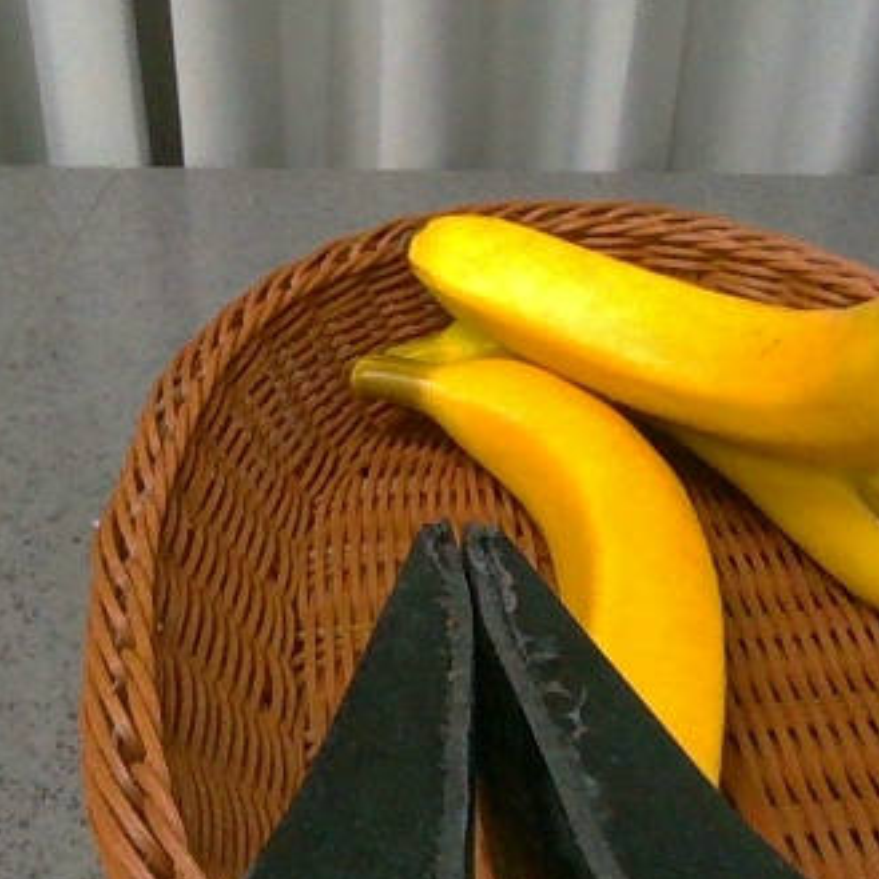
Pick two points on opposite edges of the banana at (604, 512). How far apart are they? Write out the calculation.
Real span ~ 4.2 cm
Edges: (552, 560), (663, 460)
Span in the image = sqrt((663 - 552)**2 + (560 - 460)**2) = 149 px
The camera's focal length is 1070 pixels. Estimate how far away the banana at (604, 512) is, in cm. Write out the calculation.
Depth = focal length * real span / span in the image = 1070 * 4.2 / 149 = 30.2 cm
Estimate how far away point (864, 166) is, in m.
0.628
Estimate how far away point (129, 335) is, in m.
0.447
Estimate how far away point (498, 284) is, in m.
0.341
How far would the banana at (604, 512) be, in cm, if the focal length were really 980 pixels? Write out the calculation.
Depth = focal length * real span / span in the image = 980 * 4.2 / 149 = 27.6 cm
